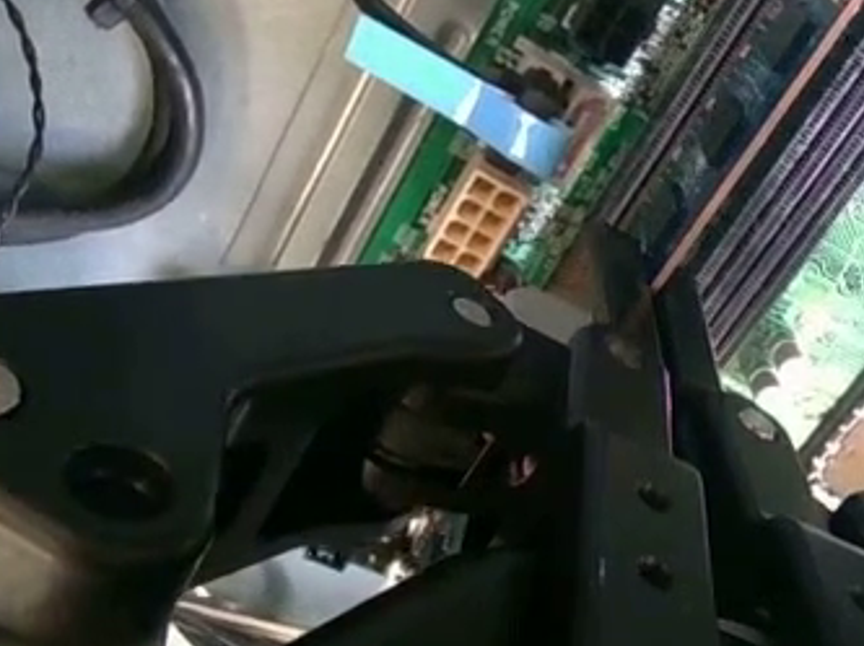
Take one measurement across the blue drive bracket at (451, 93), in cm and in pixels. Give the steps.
Real size ~ 3.6 cm
Opposite edges: (352, 35), (565, 160)
Size in pixels = sqrt((565 - 352)**2 + (160 - 35)**2) = 247 px
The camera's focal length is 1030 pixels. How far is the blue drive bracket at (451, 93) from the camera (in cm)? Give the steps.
Depth = focal length * real size / size in pixels = 1030 * 3.6 / 247 = 15.0 cm
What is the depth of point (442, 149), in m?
0.174
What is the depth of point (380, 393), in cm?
10.1
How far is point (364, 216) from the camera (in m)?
0.185
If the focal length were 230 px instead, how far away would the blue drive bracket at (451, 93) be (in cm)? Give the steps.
Depth = focal length * real size / size in pixels = 230 * 3.6 / 247 = 3.4 cm
